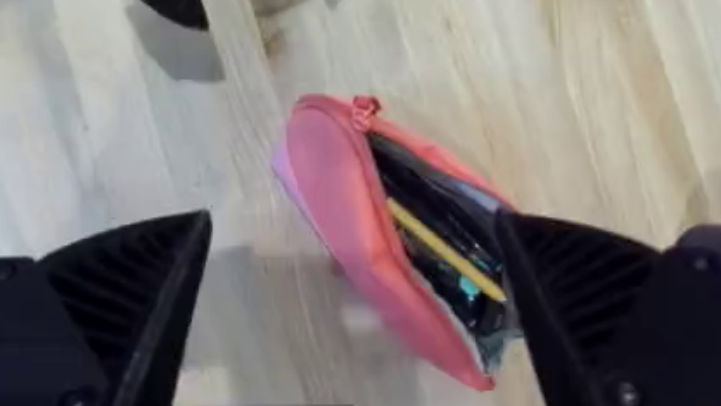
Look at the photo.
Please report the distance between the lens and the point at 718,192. 53.6 centimetres.
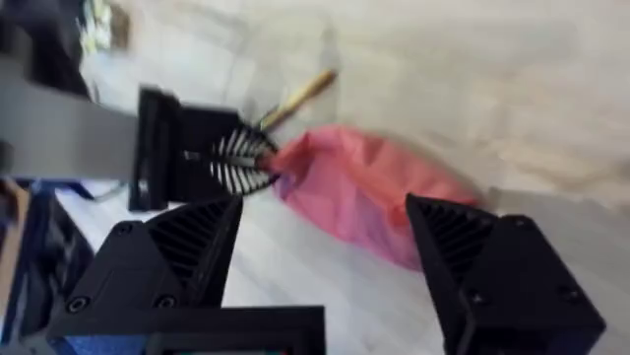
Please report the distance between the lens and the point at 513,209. 28.6 centimetres.
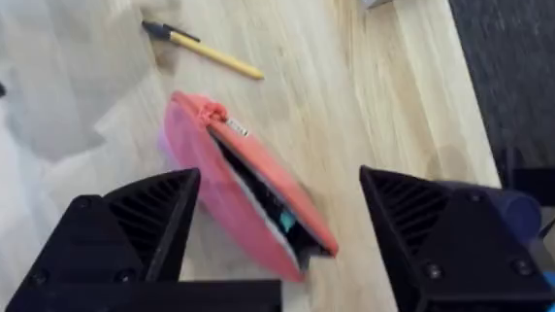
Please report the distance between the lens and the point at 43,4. 37.2 centimetres.
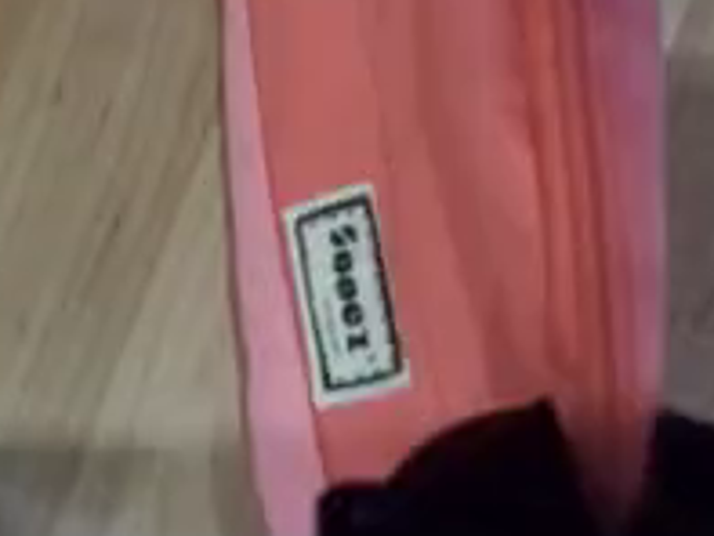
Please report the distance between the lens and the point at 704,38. 30.9 centimetres.
